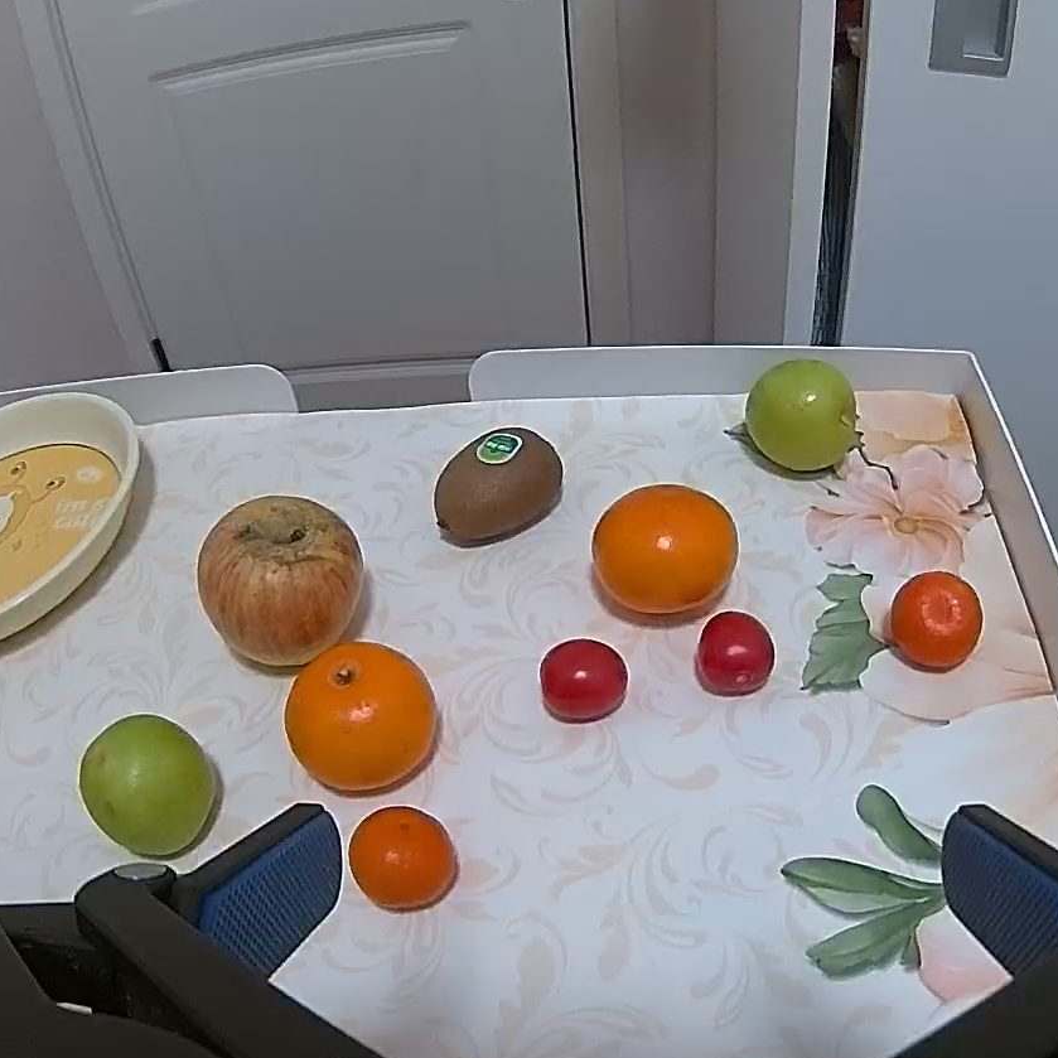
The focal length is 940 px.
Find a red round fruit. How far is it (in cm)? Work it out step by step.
Position in the image: (583, 677)
Edge pixels: (540, 680), (626, 680)
Apparent size = 626 - 540 = 86 px
Physical size ≈ 3.3 cm
Distance from the camera = focal length * physical size / apparent size = 940 * 3.3 / 86 = 36.1 cm
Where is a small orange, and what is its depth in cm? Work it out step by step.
Position in the image: (358, 706)
Edge pixels: (314, 658), (407, 775)
Apparent size = sqrt((407 - 314)^2 + (775 - 658)^2) = 149 px
Physical size ≈ 5.6 cm
Distance from the camera = focal length * physical size / apparent size = 940 * 5.6 / 149 = 35.3 cm
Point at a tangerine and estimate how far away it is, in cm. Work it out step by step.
Position in the image: (401, 849)
Edge pixels: (377, 809), (426, 906)
Apparent size = sqrt((426 - 377)^2 + (906 - 809)^2) = 109 px
Physical size ≈ 3.7 cm
Distance from the camera = focal length * physical size / apparent size = 940 * 3.7 / 109 = 31.9 cm
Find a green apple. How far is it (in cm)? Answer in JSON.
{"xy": [149, 781], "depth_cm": 30.5}
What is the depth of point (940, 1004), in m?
0.282
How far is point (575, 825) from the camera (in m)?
0.337
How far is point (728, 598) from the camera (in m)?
0.410
